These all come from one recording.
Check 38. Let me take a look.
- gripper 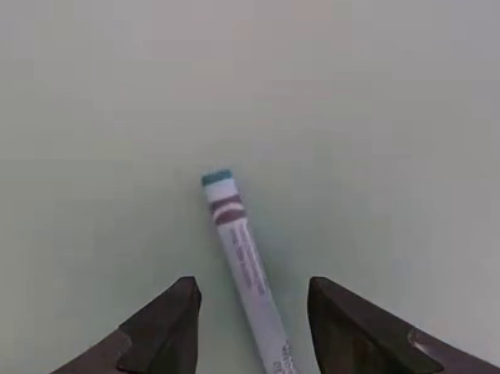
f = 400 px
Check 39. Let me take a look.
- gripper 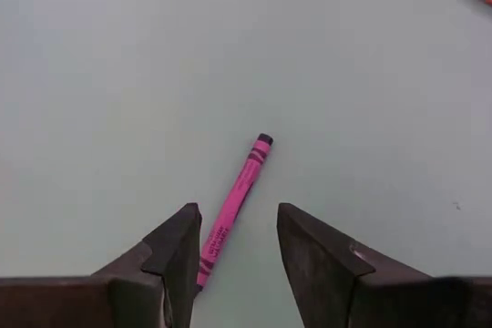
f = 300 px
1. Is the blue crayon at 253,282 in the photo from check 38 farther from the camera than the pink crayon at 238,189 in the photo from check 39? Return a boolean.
false
